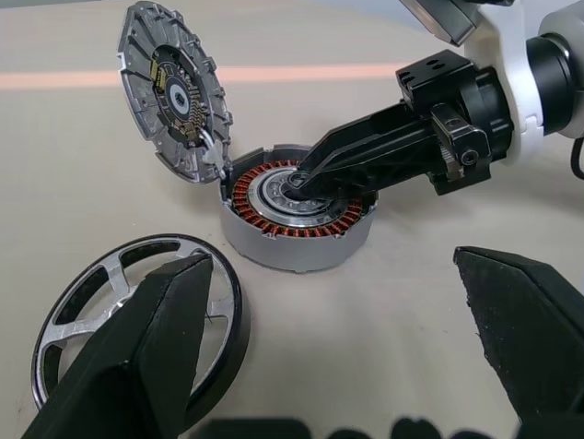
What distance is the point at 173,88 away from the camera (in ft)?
0.569

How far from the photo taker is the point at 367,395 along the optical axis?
0.473ft

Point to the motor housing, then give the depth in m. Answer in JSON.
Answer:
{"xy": [295, 208], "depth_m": 0.187}

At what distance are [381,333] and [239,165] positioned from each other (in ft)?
0.384

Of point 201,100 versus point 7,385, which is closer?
point 7,385

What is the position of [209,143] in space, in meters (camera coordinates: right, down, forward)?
(-0.043, -0.040, 0.191)

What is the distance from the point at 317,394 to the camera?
0.467ft

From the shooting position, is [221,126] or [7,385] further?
[221,126]

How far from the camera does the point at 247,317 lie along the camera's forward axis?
15.6cm

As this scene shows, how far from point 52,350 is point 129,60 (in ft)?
0.384

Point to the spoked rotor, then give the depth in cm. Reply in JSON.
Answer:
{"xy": [117, 275], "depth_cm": 16.0}

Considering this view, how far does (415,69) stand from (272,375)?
152 mm

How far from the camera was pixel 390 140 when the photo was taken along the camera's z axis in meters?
0.169

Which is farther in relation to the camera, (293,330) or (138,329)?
(293,330)

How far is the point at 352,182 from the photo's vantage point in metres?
0.181

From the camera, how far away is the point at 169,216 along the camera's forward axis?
0.209 metres

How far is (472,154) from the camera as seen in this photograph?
0.146 m

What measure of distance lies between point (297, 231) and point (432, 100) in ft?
0.281

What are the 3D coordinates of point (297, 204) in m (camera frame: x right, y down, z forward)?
(0.003, -0.008, 0.190)
